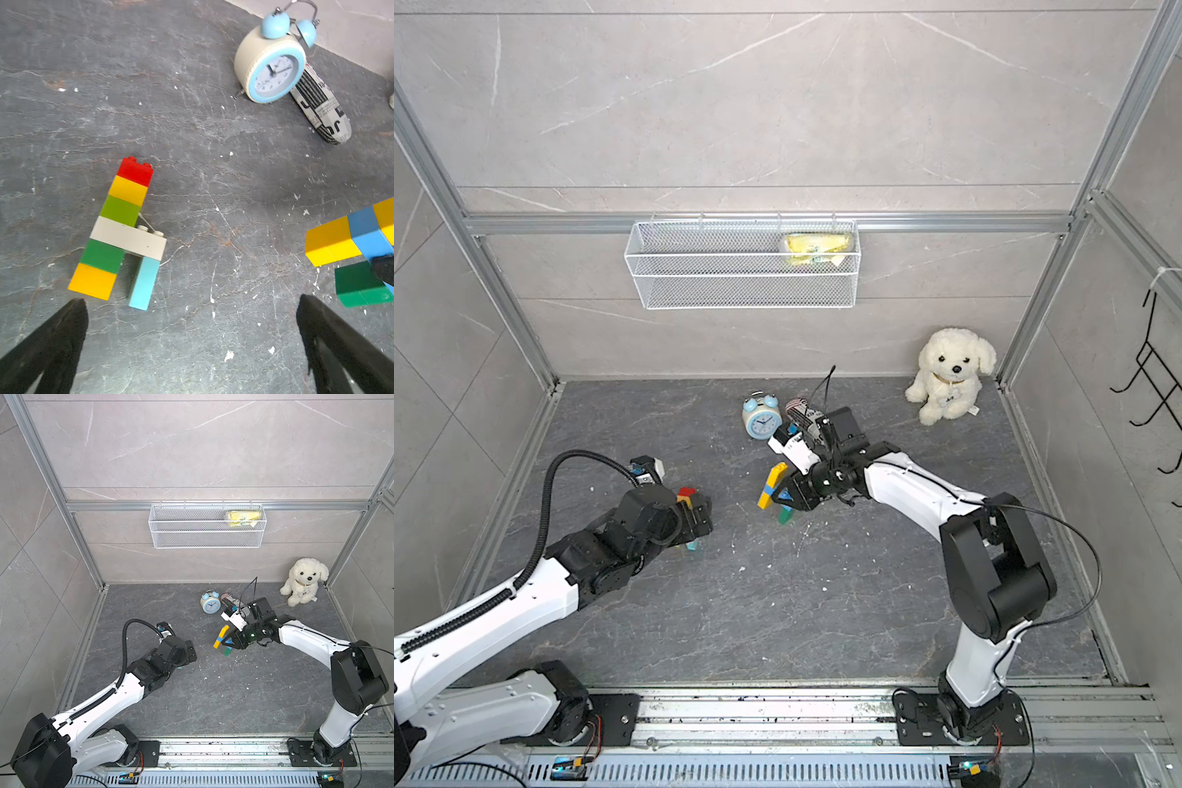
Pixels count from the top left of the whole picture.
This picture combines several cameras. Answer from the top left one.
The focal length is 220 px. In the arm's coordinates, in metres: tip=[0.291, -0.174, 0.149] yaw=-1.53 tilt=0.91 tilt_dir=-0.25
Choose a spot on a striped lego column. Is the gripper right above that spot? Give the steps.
Striped lego column: pixel (116, 235)
Where the gripper would land: (150, 299)
Offset right in the picture ~ -0.032 m
Offset up in the picture ~ 0.048 m
Picture right, in the arm's axes = (cos(yaw), sin(yaw)) = (cos(-1.53), sin(-1.53)) = (0.041, -0.999)
Picture up, in the arm's axes = (-sin(yaw), cos(yaw)) = (0.999, 0.041)
Move = offset right * picture right + offset up * picture up = -0.032 * (0.041, -0.999) + 0.048 * (0.999, 0.041) = (0.047, 0.034) m
Target = tip + move = (0.291, -0.174) + (0.047, 0.034) = (0.338, -0.140) m
Length of the move = sqrt(0.047**2 + 0.034**2) = 0.058 m
Lined up (within 0.02 m)? 0.058 >= 0.02, so no
